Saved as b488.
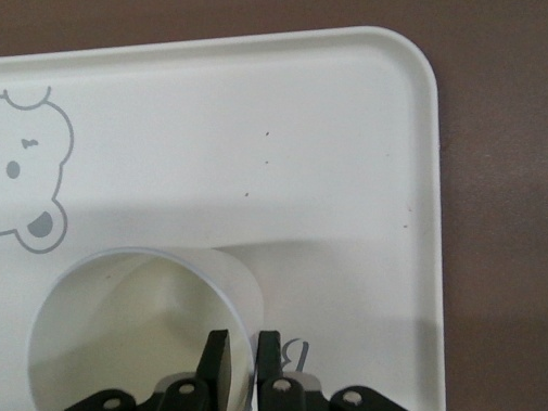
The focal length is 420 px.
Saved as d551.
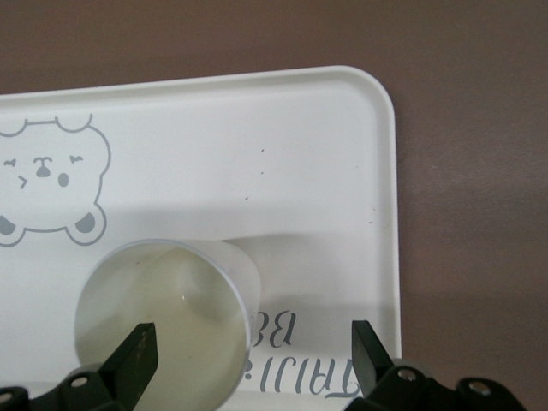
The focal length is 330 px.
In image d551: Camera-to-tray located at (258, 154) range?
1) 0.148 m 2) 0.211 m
2
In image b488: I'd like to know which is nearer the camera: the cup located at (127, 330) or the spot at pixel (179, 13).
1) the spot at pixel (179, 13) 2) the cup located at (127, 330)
2
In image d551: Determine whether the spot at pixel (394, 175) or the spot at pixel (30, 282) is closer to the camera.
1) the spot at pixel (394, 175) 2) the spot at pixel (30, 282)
1
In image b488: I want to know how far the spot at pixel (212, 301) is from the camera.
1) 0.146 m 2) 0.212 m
2
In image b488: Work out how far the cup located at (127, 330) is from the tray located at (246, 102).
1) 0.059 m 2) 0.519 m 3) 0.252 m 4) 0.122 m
4
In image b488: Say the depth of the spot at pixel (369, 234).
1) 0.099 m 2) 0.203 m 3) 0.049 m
2
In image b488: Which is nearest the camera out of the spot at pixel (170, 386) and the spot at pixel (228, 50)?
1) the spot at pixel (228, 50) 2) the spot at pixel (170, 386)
2
